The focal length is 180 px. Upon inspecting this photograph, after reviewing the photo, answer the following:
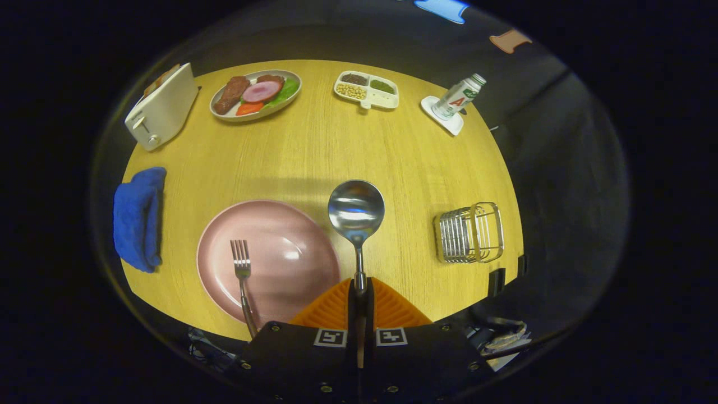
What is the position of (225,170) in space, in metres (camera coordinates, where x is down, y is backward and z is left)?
(-0.073, -0.234, 0.228)

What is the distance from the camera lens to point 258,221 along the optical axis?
22.6cm

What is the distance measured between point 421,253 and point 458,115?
19.89 inches

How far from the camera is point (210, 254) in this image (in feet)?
0.609

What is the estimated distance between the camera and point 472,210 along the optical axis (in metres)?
0.232

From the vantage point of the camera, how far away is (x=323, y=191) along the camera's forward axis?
0.279 metres

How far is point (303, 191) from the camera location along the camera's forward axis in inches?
10.60

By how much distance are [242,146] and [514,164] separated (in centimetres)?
101.5

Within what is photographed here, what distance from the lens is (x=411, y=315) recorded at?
8.5cm

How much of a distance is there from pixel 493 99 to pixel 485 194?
60.7cm

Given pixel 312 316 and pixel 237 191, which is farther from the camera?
pixel 237 191

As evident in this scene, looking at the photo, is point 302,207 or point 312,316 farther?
point 302,207

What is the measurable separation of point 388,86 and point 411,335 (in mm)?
569

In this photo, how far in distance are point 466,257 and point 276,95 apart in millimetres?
500

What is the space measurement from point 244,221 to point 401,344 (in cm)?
24.9

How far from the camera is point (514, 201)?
475 millimetres

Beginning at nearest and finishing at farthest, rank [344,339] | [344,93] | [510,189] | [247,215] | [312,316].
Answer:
[344,339]
[312,316]
[247,215]
[344,93]
[510,189]

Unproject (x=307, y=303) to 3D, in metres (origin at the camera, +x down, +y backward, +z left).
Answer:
(0.150, -0.217, 0.078)

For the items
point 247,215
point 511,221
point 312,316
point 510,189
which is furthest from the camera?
point 510,189

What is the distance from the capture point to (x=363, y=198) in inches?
5.55

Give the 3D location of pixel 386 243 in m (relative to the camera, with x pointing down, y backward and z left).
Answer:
(0.063, -0.289, -0.037)

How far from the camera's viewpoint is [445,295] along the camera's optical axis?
0.978 feet

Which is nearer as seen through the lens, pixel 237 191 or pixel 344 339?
pixel 344 339
